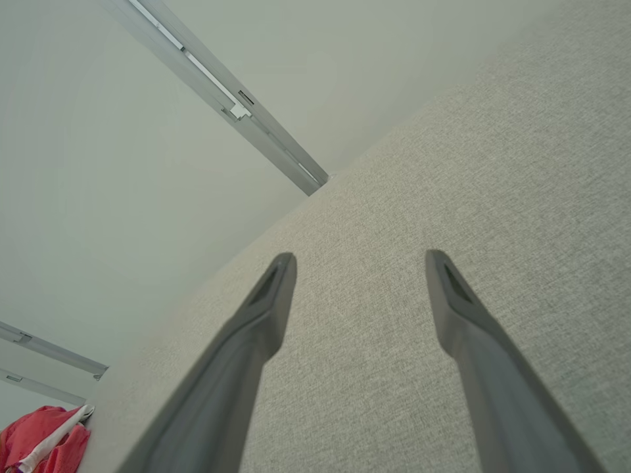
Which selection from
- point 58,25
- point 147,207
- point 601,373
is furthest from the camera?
point 147,207

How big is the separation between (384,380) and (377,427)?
25 millimetres

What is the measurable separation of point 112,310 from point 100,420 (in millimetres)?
588

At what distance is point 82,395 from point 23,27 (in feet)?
3.381

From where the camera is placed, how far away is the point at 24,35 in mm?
600

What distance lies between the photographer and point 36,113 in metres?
0.677

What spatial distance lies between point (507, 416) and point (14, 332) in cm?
136.0

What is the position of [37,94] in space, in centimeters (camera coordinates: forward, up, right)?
(65.8, 27.4, -53.7)

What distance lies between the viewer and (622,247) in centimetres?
14.1

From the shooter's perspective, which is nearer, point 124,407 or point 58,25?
point 124,407

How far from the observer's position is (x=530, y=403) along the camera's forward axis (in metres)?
0.057

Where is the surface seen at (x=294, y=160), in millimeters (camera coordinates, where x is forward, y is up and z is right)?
(752, 173, -47)

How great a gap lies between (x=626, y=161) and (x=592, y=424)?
0.142 m

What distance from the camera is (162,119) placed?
68.6 centimetres

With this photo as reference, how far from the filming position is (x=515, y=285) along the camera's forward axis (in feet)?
0.545

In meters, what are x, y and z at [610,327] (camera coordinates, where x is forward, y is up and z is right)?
(0.128, -0.040, 0.129)

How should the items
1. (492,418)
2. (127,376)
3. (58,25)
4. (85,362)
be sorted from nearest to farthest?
1. (492,418)
2. (127,376)
3. (58,25)
4. (85,362)

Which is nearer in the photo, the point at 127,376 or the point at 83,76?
the point at 127,376

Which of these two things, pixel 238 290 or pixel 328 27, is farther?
pixel 328 27

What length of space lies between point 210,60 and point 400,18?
364 mm

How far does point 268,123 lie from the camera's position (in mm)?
703

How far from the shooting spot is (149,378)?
1.428 feet

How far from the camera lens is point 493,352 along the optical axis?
0.067 meters
